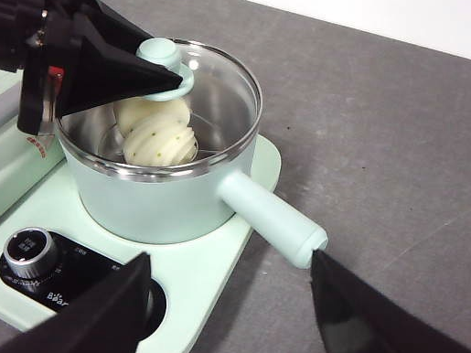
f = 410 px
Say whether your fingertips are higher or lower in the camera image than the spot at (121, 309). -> higher
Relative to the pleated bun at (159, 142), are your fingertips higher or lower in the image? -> lower
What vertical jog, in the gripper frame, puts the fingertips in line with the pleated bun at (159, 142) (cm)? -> down 2.5 centimeters
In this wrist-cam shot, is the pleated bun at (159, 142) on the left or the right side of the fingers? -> left
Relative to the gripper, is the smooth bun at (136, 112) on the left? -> yes
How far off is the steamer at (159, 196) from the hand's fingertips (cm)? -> 16.9 centimeters
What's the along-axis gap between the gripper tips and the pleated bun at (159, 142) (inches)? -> 7.7 inches
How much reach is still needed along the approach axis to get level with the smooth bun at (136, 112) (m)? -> 0.227 meters
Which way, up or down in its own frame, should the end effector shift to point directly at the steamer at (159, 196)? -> down
